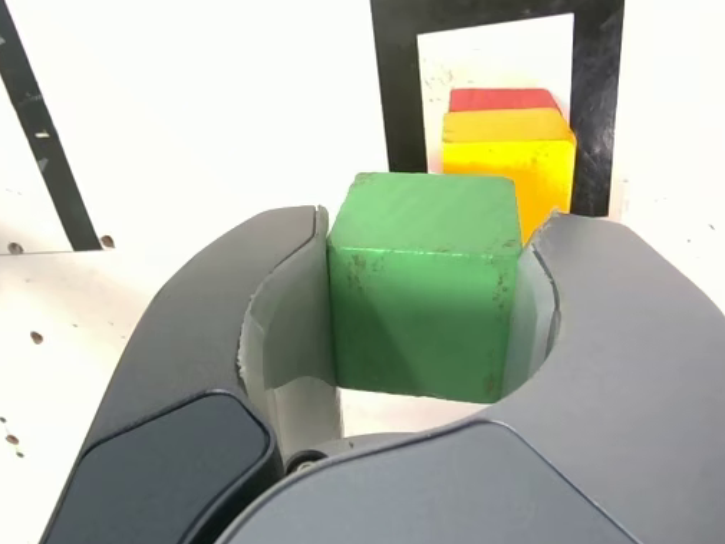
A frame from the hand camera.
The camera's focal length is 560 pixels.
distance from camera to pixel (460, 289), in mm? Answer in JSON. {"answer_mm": 111}
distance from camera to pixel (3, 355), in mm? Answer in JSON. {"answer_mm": 372}
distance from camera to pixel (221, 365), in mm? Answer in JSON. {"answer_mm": 78}
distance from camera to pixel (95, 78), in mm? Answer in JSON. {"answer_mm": 264}
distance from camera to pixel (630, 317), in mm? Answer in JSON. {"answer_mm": 78}
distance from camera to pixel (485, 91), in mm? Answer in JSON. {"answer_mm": 236}
